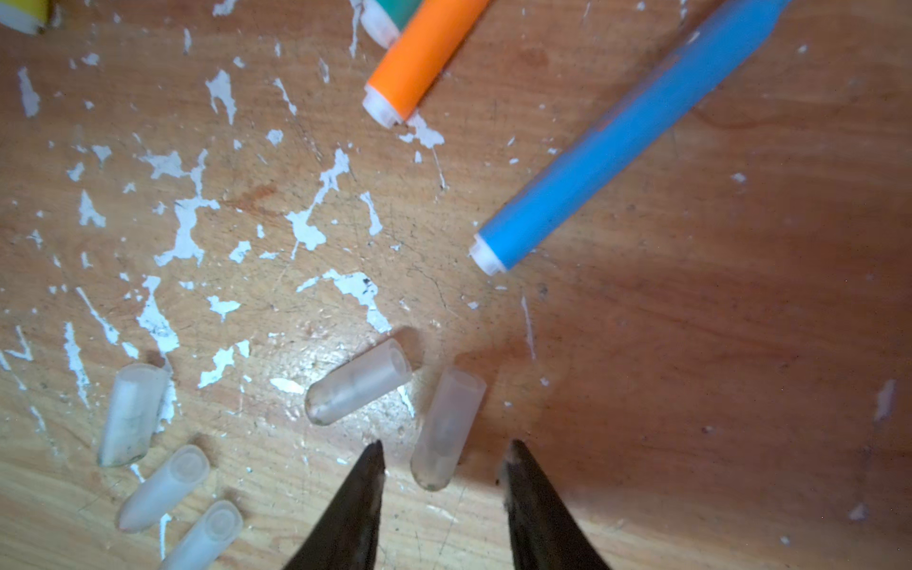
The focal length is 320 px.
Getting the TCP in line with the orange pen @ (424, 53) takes 0.2 inches left and 4.0 inches up.
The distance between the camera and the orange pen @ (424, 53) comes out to 3.9 inches.
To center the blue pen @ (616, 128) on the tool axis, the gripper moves 1.9 inches right and 3.2 inches up.
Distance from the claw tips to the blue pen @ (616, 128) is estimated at 4.0 inches.
